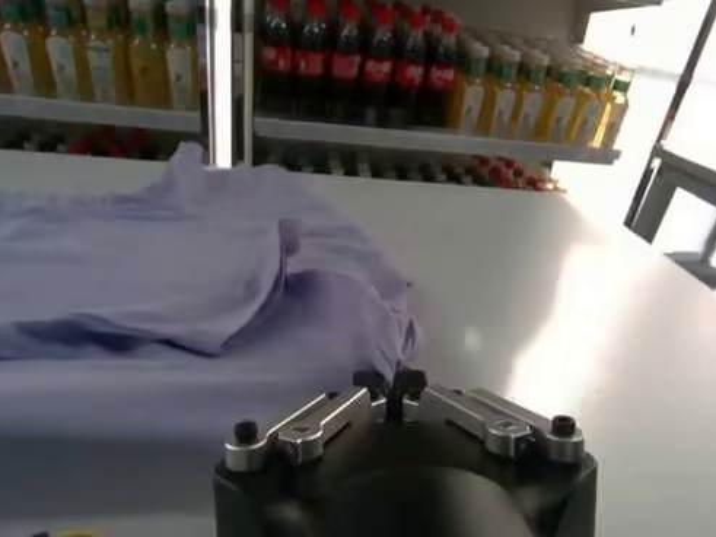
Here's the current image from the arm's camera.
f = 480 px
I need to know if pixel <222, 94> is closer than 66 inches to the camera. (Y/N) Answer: Y.
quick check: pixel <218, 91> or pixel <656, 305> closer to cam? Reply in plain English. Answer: I'd say pixel <656, 305>.
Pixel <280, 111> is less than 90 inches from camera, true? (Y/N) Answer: Y.
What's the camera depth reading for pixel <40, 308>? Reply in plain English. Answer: About 11.5 inches from the camera.
